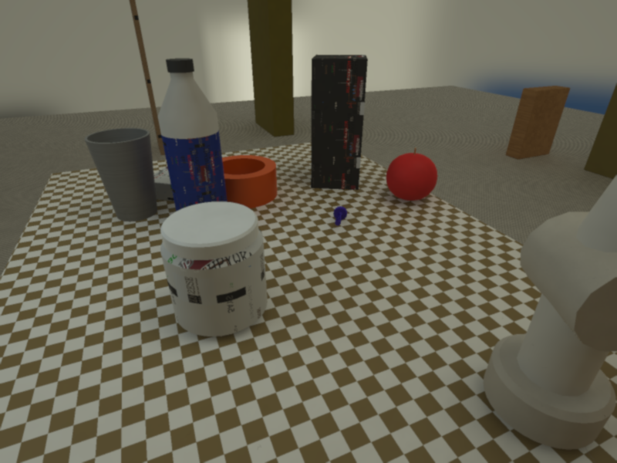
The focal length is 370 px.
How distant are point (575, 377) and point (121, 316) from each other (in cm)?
36.1

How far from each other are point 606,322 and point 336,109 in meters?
0.444

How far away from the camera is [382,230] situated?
19.50 inches

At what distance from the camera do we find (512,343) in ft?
0.897

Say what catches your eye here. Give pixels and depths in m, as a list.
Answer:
- bottle (190, 139): 0.439 m
- box (337, 119): 0.562 m
- cup (126, 170): 0.476 m
- jar (214, 267): 0.286 m

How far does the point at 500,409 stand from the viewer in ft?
0.835

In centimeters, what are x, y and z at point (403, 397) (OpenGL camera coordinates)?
(7.0, -12.3, -27.4)

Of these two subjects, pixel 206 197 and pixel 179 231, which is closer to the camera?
pixel 179 231

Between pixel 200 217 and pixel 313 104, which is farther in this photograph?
pixel 313 104

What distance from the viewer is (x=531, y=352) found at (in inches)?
9.51

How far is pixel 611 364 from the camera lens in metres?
0.300

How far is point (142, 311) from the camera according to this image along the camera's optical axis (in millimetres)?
356

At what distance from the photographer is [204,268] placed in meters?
0.285

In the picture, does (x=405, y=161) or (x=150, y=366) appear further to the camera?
(x=405, y=161)

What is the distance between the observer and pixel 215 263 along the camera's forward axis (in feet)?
0.943

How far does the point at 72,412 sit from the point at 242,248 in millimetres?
166

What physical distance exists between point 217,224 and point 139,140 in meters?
0.241

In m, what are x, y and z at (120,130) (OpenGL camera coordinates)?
(-0.261, 0.140, -0.516)
